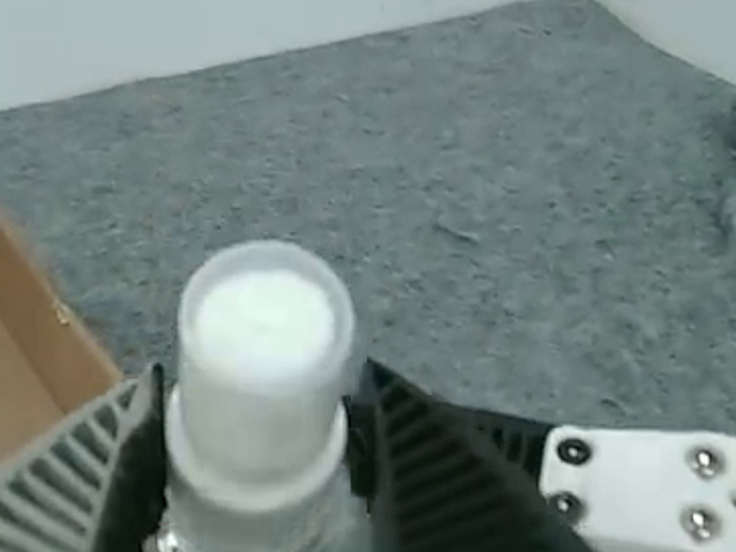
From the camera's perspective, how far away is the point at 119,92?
53.4cm

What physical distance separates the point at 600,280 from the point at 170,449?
0.377 meters

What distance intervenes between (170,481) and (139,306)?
28.7 cm

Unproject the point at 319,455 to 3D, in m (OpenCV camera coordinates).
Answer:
(-0.007, 0.024, 0.124)

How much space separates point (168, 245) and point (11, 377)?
111 mm

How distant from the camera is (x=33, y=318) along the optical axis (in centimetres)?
34.9

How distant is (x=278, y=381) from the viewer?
0.356 ft

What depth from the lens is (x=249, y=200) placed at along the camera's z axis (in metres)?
0.476

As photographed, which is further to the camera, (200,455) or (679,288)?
(679,288)

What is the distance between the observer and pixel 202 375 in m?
0.111

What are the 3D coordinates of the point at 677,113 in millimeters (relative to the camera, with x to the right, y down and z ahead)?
(191, -102, 595)

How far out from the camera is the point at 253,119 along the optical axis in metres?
0.533

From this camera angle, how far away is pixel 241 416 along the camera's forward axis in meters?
0.113

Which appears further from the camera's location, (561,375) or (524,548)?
(561,375)

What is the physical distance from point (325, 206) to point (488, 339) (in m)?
0.112

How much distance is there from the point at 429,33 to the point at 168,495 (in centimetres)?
54.3

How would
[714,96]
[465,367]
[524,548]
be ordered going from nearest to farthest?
[524,548] < [465,367] < [714,96]

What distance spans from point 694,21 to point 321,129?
11.92 inches

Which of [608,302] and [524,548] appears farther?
[608,302]

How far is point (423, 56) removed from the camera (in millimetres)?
607

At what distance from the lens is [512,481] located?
0.103 meters

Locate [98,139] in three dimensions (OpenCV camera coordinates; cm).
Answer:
(-14.9, -7.6, 49.7)

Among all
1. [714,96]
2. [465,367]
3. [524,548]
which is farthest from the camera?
[714,96]
